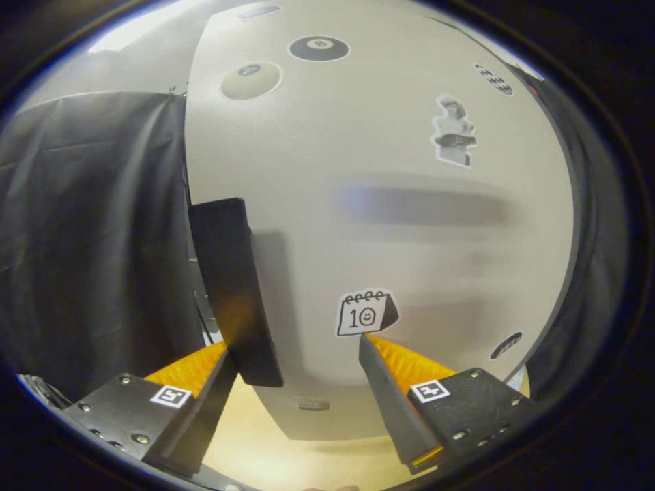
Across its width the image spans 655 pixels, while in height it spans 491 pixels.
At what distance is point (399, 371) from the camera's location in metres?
0.098

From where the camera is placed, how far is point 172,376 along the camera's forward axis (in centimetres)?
7.5

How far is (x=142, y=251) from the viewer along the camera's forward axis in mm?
389

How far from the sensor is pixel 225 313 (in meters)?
0.112

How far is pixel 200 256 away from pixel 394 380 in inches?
4.85

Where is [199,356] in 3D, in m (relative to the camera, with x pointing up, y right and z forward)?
(-0.078, -0.076, 0.104)

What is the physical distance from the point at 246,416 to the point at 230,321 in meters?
0.547

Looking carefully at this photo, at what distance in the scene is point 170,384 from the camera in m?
0.067

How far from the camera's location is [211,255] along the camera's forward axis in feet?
0.339

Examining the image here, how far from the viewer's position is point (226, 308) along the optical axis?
11.2 cm

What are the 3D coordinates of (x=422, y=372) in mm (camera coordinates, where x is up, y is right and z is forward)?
(-76, 54, 94)

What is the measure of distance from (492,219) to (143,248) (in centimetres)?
60.1

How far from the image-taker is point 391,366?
0.104m
